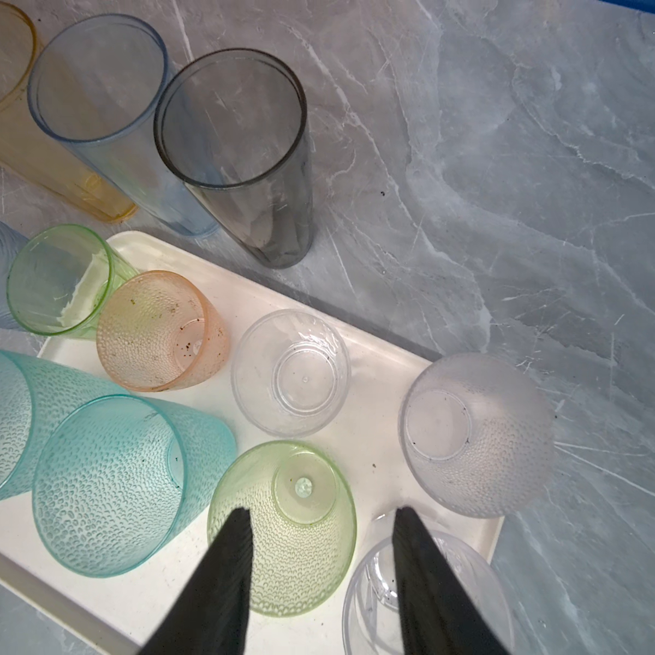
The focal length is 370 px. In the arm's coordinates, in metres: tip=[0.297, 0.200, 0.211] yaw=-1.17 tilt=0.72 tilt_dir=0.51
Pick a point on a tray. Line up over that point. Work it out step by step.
Tray: at (113, 610)
Going straight down, the gripper lands at: (341, 470)
Error right in the image ≈ -0.174 m
Error up in the image ≈ -0.105 m
Image right, in the arm's axes = (cos(yaw), sin(yaw)) = (cos(-1.17), sin(-1.17)) = (0.390, -0.921)
Image up, in the arm's axes = (-sin(yaw), cos(yaw)) = (0.921, 0.390)
Move = error right × image right + error up × image up = -0.174 × (0.390, -0.921) + (-0.105) × (0.921, 0.390) = (-0.165, 0.119) m
Target = tip + move = (0.297, 0.200) + (-0.165, 0.119) = (0.132, 0.319) m
Distance to move = √((-0.165)² + 0.119²) = 0.203 m
Lined up before the move (within 0.02 m)? 0.203 ≥ 0.02, so no
